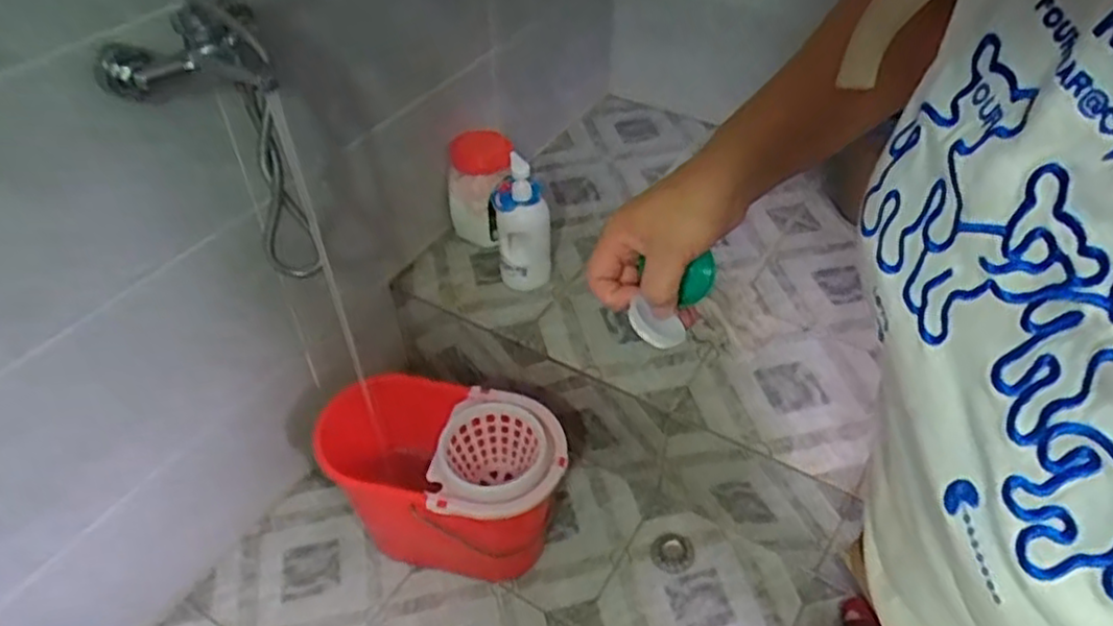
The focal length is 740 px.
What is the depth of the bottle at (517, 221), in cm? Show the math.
Opposite edges: (513, 150), (531, 290)
Physical size: about 25.5 cm
Apparent size = sqrt((531 - 513)^2 + (290 - 150)^2) = 141 px
Distance = focal length * physical size / apparent size = 740 * 25.5 / 141 = 133.8 cm
